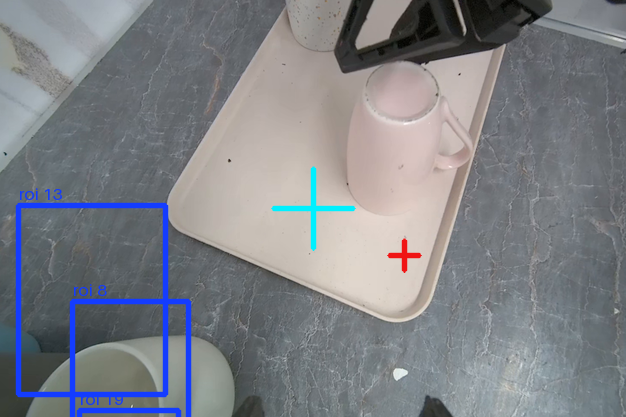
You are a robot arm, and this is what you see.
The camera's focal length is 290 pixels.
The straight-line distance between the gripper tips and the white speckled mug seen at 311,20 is thirty-six centimetres.
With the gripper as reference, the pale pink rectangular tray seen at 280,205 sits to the left.
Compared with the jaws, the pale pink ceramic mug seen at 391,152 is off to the right.
